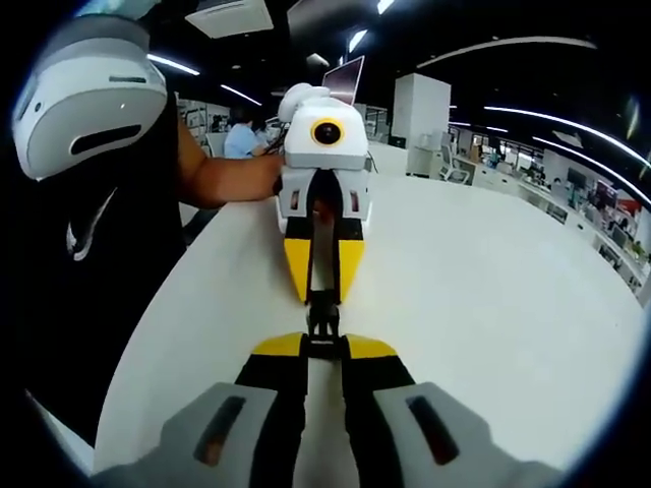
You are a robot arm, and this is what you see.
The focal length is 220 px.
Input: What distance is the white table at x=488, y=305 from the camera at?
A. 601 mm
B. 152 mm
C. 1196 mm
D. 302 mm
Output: B.
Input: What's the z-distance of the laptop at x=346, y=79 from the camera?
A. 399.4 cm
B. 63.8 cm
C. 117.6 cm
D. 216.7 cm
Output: B.
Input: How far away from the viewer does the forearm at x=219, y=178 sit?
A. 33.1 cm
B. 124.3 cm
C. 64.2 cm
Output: A.
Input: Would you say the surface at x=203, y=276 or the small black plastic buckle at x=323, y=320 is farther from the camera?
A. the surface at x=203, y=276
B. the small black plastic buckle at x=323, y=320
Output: A.
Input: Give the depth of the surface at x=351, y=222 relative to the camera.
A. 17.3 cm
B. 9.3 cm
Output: A.
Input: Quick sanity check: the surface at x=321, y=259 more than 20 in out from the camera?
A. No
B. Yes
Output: A.
